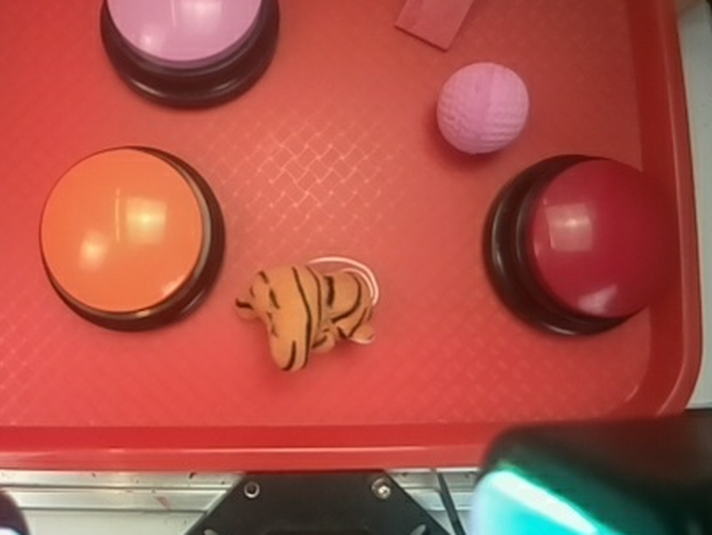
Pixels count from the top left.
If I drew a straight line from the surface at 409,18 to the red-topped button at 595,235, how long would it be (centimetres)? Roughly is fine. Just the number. 14
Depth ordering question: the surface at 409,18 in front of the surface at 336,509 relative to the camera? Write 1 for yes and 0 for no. 0
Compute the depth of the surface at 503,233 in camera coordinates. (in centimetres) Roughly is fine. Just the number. 29
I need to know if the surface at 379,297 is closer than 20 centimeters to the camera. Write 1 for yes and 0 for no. 0
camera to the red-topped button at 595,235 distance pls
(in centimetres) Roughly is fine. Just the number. 28
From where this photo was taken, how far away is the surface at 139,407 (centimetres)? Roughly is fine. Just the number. 27
